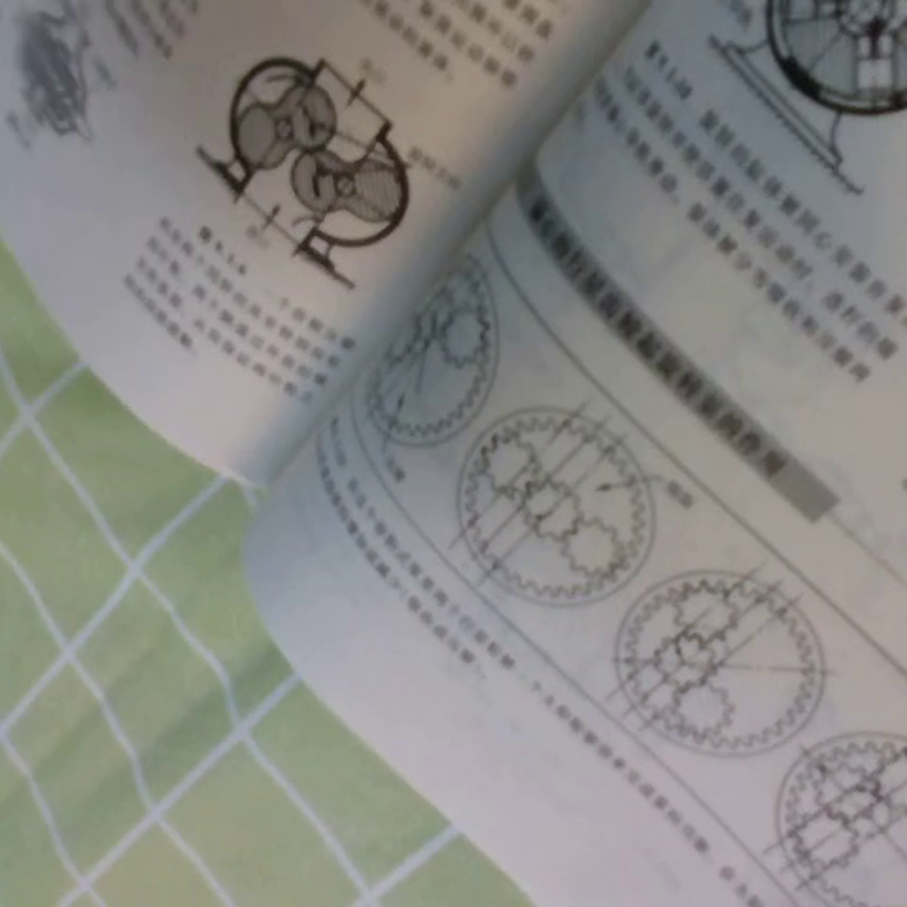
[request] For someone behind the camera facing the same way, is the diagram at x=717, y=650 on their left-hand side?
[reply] no
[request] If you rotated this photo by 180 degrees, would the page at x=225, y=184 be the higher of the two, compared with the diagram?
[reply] no
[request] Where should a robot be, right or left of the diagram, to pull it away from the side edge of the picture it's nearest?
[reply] left
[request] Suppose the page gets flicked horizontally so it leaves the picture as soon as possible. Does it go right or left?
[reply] left
